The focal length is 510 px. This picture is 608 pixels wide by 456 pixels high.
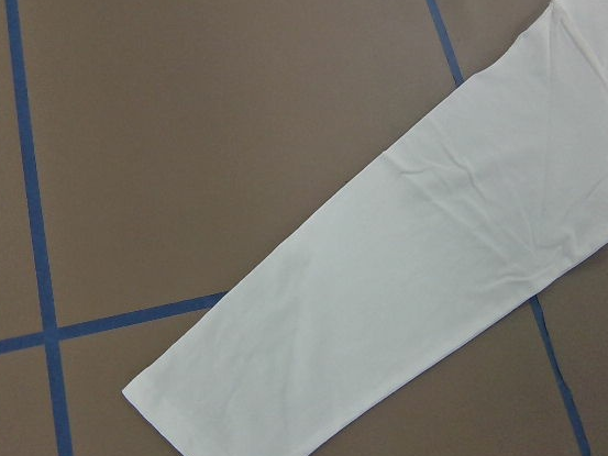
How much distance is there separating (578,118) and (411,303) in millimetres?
271

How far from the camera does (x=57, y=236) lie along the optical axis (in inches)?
16.28

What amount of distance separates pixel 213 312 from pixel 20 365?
0.145 meters

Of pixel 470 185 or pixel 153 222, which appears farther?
pixel 470 185

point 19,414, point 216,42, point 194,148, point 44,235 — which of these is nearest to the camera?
point 19,414

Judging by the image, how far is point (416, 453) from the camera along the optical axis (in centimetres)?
40.7

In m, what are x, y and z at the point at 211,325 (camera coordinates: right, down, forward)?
(-0.074, 0.078, 0.411)

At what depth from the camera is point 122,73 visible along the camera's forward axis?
459 mm

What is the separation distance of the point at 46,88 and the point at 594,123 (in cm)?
52.6

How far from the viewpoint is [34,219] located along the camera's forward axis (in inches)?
16.32

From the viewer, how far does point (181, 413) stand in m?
0.390

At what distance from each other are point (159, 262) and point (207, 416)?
5.01 inches

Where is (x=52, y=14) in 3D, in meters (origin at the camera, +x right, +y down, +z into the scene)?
(-0.226, -0.192, 0.465)

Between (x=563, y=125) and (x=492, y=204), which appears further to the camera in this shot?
(x=563, y=125)

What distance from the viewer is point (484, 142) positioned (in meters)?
0.492

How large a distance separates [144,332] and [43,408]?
0.285ft

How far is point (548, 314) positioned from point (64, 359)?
0.406 metres

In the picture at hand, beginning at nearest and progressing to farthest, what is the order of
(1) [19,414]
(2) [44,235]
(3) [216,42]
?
(1) [19,414]
(2) [44,235]
(3) [216,42]

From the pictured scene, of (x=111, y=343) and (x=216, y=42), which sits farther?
(x=216, y=42)

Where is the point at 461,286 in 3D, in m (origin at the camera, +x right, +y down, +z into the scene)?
(0.139, 0.052, 0.450)

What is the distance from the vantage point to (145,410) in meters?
0.388

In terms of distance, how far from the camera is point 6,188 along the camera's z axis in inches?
16.45

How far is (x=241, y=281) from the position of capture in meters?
0.424
